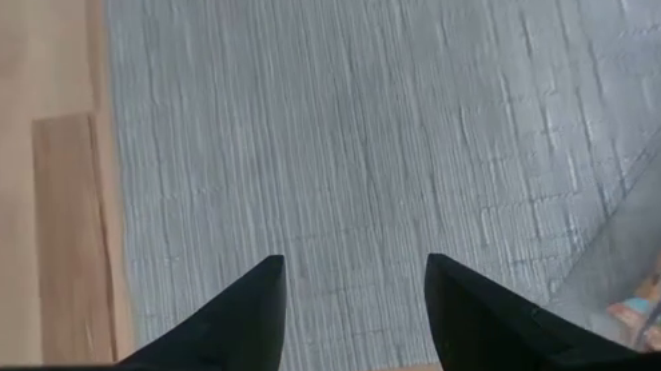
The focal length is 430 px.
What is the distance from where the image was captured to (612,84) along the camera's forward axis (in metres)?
0.239

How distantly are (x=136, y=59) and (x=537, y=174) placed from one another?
0.773ft

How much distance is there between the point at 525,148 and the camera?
0.236 m

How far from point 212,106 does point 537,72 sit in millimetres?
181

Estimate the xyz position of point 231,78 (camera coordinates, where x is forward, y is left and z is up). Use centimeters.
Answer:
(25.0, 5.7, 6.2)

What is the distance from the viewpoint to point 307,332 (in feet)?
0.754

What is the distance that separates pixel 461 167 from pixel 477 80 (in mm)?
49

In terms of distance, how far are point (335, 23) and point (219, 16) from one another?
0.069 m

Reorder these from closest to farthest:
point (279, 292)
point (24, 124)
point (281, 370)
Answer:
point (279, 292) < point (281, 370) < point (24, 124)

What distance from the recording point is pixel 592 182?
0.232 meters

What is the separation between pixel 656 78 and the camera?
23.8 centimetres

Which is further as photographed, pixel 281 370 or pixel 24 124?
pixel 24 124

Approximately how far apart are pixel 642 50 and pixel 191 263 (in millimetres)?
272

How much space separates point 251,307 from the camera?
0.074 metres

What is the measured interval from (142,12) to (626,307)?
12.30 inches

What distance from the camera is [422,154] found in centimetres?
23.9

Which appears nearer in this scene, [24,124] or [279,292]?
[279,292]

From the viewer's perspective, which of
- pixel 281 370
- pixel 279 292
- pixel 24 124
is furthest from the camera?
pixel 24 124

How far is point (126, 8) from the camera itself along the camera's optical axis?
259 mm

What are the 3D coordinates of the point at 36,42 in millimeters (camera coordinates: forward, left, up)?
(259, 180, 88)

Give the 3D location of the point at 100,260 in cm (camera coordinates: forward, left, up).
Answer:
(24.1, 13.1, -4.3)

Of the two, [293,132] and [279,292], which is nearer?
[279,292]

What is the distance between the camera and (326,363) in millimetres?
227
